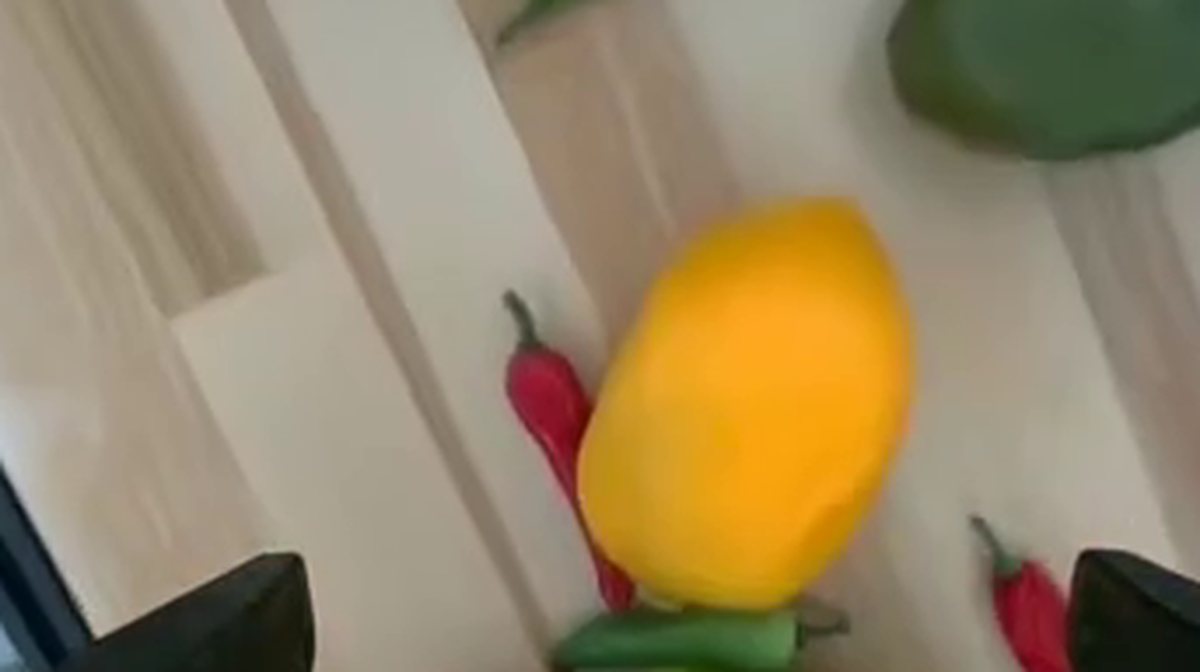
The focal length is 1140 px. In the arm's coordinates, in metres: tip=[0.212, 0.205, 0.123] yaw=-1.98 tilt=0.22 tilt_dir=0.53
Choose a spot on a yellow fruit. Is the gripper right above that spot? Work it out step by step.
Yellow fruit: at (746, 407)
Where the gripper would land: (742, 415)
Gap right in the image: about 0.001 m
Gap up in the image: about 0.001 m
Image right, in the arm's axes = (cos(yaw), sin(yaw)) = (cos(-1.98), sin(-1.98)) = (-0.398, -0.917)
Image up, in the arm's axes = (-sin(yaw), cos(yaw)) = (0.917, -0.398)
Move = gap right * image right + gap up * image up = 0.001 * (-0.398, -0.917) + 0.001 * (0.917, -0.398) = (0.001, -0.001) m
Target = tip + move = (0.212, 0.205) + (0.001, -0.001) = (0.213, 0.204) m
Length of the move = sqrt(0.001^2 + (-0.001)^2) = 0.001 m
Lined up (within 0.02 m)? 0.001 < 0.02, so yes
